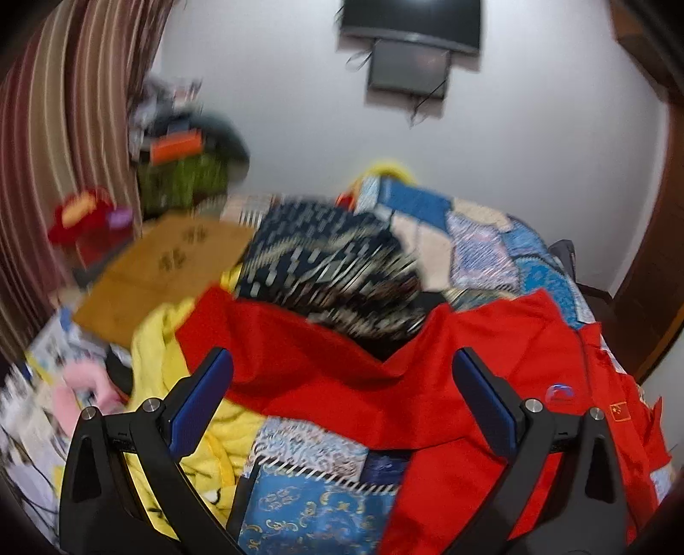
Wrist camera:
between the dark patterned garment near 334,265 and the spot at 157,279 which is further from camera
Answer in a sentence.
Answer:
Between the spot at 157,279 and the dark patterned garment near 334,265, the one that lies farther from the camera is the spot at 157,279.
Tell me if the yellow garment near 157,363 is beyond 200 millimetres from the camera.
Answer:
yes
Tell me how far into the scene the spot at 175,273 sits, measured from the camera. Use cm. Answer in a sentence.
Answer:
Seen from the camera, the spot at 175,273 lies at a depth of 50.6 centimetres.
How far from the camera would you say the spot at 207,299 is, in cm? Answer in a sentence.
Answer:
Along the camera's viewing axis, the spot at 207,299 is 33.3 centimetres out.
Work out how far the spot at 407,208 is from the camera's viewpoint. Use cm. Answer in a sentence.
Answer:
The depth of the spot at 407,208 is 59.0 centimetres.
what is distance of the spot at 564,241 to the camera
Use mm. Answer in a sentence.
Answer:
From where the picture was taken, the spot at 564,241 is about 1179 millimetres away.
